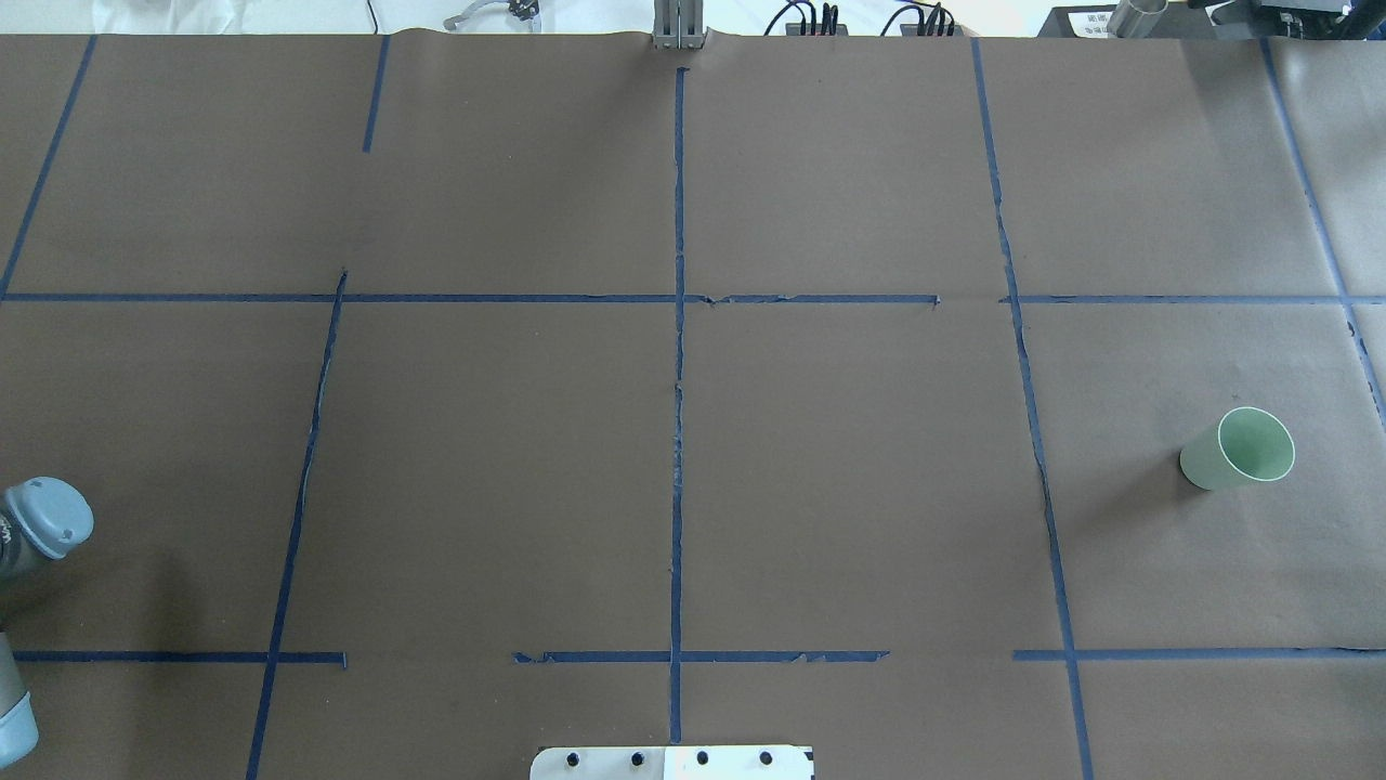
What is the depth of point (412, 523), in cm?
79.9
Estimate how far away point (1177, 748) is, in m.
0.732
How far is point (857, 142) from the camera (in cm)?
98.0
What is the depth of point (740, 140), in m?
0.980
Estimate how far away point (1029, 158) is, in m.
0.974
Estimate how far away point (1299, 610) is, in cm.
78.4
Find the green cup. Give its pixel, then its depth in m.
(1251, 443), 0.797 m
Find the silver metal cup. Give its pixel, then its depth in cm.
(1130, 18), 107.5 cm
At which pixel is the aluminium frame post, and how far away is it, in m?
(677, 24), 0.991 m
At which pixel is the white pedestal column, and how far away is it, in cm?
(614, 762), 70.8 cm
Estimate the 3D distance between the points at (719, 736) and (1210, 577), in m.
0.535
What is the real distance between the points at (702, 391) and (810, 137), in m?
0.379
